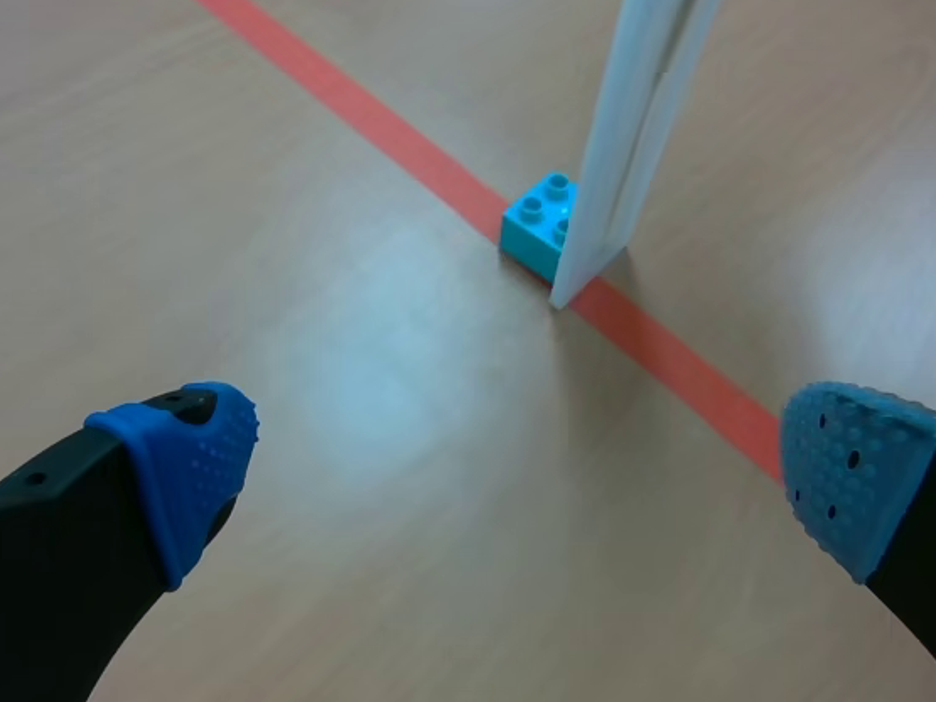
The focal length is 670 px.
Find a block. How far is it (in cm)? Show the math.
Position in the image: (540, 221)
Edges: (524, 265), (547, 175)
Size in pixels = √((547 − 524)² + (265 − 175)²) = 93 px
True size ≈ 3.4 cm
Distance from the camera = focal length × true size / size in pixels = 670 × 3.4 / 93 = 24.5 cm
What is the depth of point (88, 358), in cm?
22.8
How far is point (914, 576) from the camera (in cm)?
8.2
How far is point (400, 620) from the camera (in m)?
0.198
